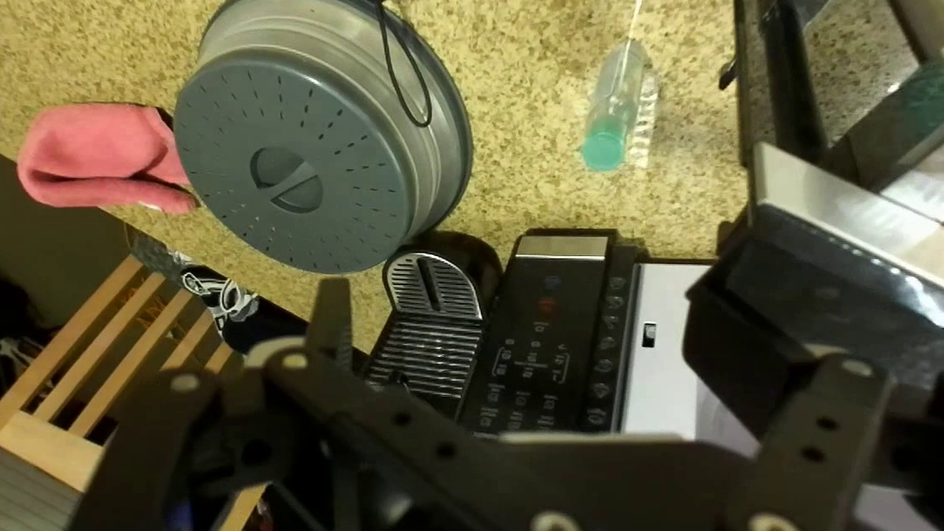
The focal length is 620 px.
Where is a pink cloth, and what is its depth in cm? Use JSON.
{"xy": [96, 161], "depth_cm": 63.3}
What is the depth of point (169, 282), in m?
1.218
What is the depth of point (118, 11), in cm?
55.5
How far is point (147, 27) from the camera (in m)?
0.556
